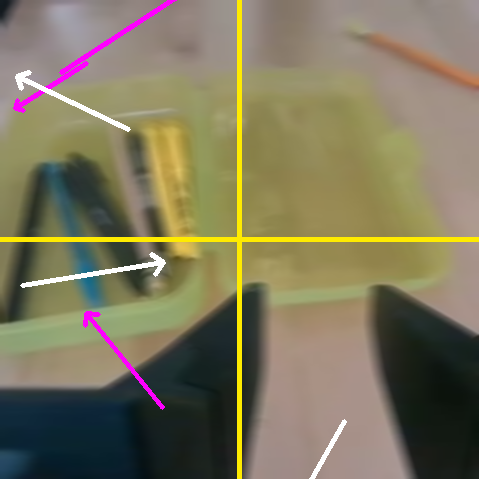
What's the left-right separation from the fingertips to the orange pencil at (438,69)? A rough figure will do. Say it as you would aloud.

right: five inches

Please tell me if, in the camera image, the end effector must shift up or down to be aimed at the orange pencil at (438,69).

up

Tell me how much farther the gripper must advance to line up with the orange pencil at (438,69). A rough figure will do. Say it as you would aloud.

thirteen inches

